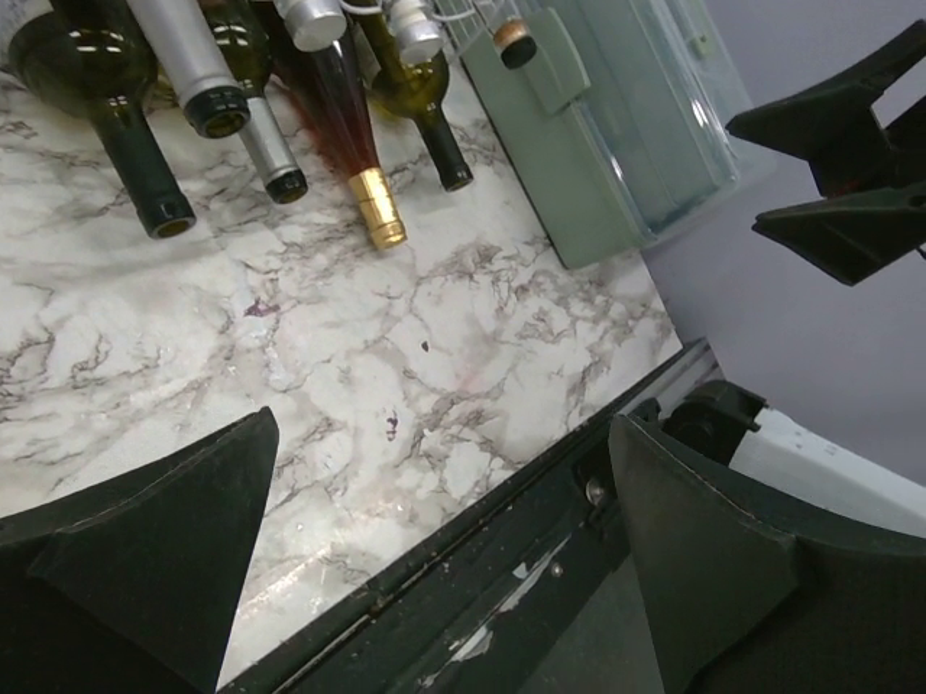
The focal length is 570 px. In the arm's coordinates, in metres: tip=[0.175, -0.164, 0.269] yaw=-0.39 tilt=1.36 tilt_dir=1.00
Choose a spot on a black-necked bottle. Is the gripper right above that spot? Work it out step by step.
Black-necked bottle: pixel (81, 57)
Going straight down, the gripper lands at: (170, 524)
Error right in the picture ~ -0.110 m
Error up in the picture ~ 0.234 m
Picture right, in the arm's axes = (cos(yaw), sin(yaw)) = (cos(-0.39), sin(-0.39)) = (0.925, -0.380)
Picture up, in the arm's axes = (-sin(yaw), cos(yaw)) = (0.380, 0.925)
Move = error right * picture right + error up * picture up = -0.110 * (0.925, -0.380) + 0.234 * (0.380, 0.925) = (-0.013, 0.258) m
New position = tip + move = (0.175, -0.164) + (-0.013, 0.258) = (0.162, 0.094) m
Length of the move = sqrt((-0.013)**2 + 0.258**2) = 0.258 m
Lined up (within 0.02 m)? 0.258 >= 0.02, so no
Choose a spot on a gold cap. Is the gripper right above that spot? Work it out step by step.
Gold cap: pixel (371, 187)
Going straight down, the gripper lands at: (170, 524)
Error right in the picture ~ 0.091 m
Error up in the picture ~ 0.271 m
Picture right, in the arm's axes = (cos(yaw), sin(yaw)) = (cos(-0.39), sin(-0.39)) = (0.925, -0.380)
Picture up, in the arm's axes = (-sin(yaw), cos(yaw)) = (0.380, 0.925)
Move = error right * picture right + error up * picture up = 0.091 * (0.925, -0.380) + 0.271 * (0.380, 0.925) = (0.187, 0.216) m
New position = tip + move = (0.175, -0.164) + (0.187, 0.216) = (0.362, 0.052) m
Length of the move = sqrt(0.187**2 + 0.216**2) = 0.286 m
Lined up (within 0.02 m)? 0.286 >= 0.02, so no
